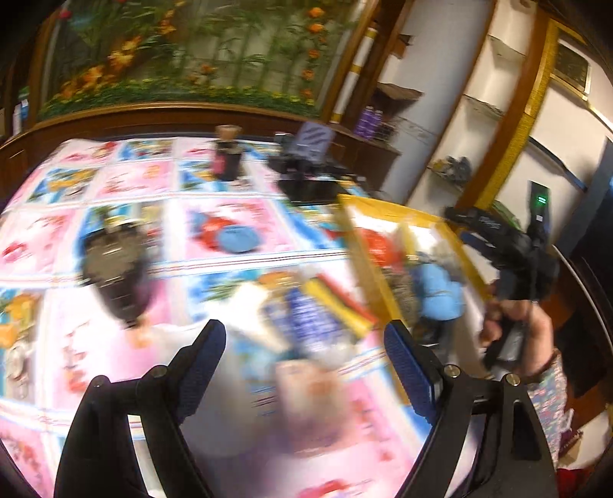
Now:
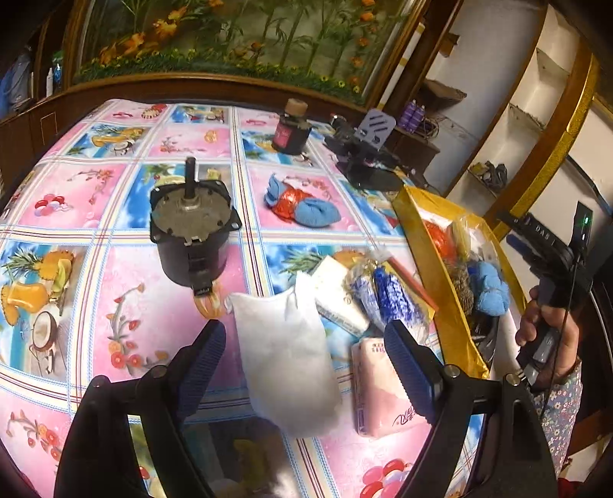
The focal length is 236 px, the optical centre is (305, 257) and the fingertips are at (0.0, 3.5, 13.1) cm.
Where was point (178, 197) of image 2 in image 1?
[103, 242]
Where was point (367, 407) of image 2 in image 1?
[290, 429]
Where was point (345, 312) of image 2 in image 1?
[265, 335]
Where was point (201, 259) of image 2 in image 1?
[124, 296]
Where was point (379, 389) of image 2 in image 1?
[301, 411]
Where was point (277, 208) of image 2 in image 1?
[204, 239]
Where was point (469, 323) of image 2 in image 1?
[416, 331]
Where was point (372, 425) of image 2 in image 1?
[297, 447]
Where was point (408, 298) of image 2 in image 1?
[327, 316]
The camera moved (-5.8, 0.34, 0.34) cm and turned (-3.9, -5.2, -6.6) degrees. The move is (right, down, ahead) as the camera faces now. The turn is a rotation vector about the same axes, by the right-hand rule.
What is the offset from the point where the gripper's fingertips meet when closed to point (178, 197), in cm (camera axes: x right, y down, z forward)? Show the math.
In image 1: (103, 242)
Lens distortion: too large to triangulate
Estimated depth ≈ 15.0 cm
Right of the camera ≈ -9.2 cm
Down from the camera ≈ -4.4 cm
Offset = (right, down, depth) − fingertips = (-9.2, -4.4, 15.0) − (0.0, 3.5, 13.1) = (-9.2, -7.9, 1.9) cm
Would closing now pinch that exact spot? no
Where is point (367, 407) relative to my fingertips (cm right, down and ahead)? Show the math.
In image 1: (290, 429)
Lens distortion: too large to triangulate
Estimated depth ≈ 13.6 cm
Right of the camera ≈ 4.3 cm
Down from the camera ≈ 10.4 cm
Offset = (right, down, depth) − fingertips = (4.3, 10.4, 13.6) − (0.0, 3.5, 13.1) = (4.3, 6.9, 0.5) cm
Would closing now pinch that exact spot? no
